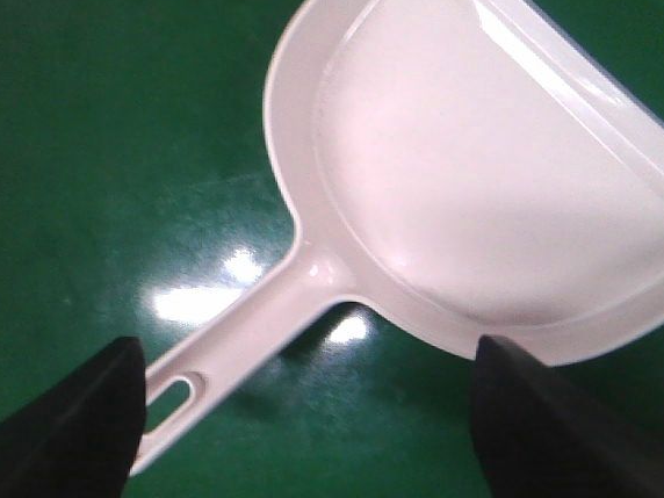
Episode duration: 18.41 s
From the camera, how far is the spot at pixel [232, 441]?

32.1 centimeters

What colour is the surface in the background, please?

The surface is dark green.

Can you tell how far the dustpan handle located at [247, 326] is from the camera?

24.5 centimeters

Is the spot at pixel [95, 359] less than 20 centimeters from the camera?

Yes

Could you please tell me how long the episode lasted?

18.41 s

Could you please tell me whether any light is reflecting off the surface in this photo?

Yes, it is.

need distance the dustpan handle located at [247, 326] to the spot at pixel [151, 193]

13.9 centimeters

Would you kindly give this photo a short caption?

Pale dustpan on a green surface

